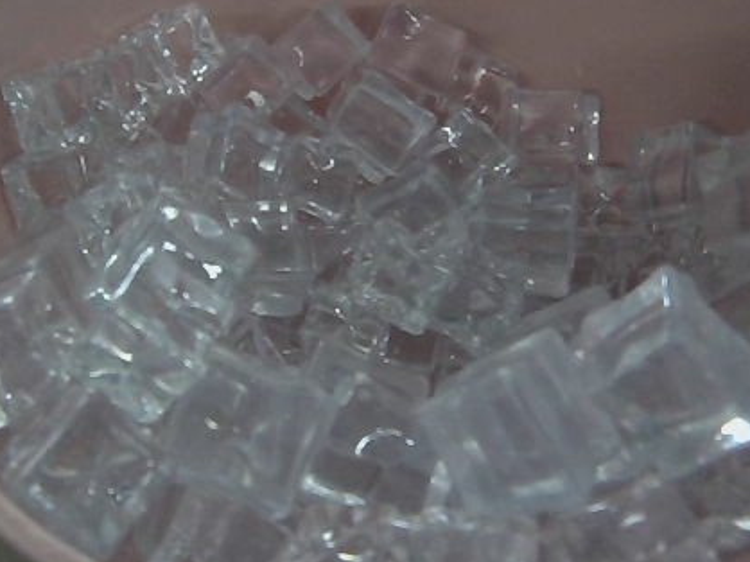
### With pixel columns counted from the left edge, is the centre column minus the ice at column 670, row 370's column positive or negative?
negative

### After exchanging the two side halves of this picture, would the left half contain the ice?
yes

